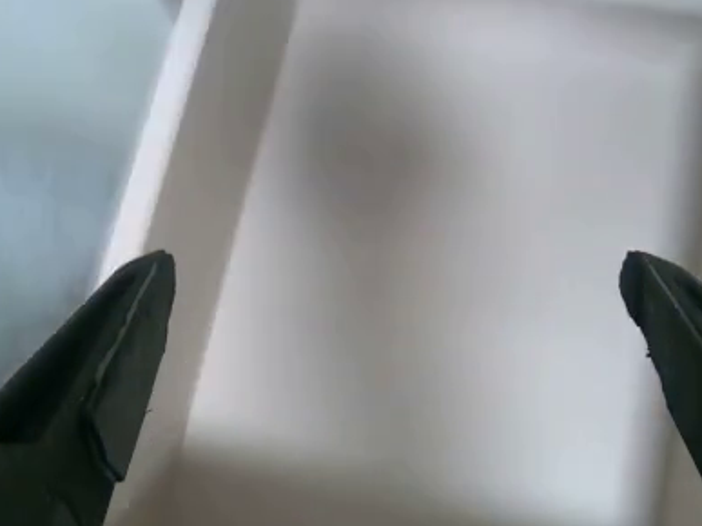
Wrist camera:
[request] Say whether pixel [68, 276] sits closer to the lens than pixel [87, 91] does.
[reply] no
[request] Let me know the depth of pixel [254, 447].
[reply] 404 mm
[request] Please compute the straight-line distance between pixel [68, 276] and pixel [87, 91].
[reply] 450 mm
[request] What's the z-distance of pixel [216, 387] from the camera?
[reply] 413 mm
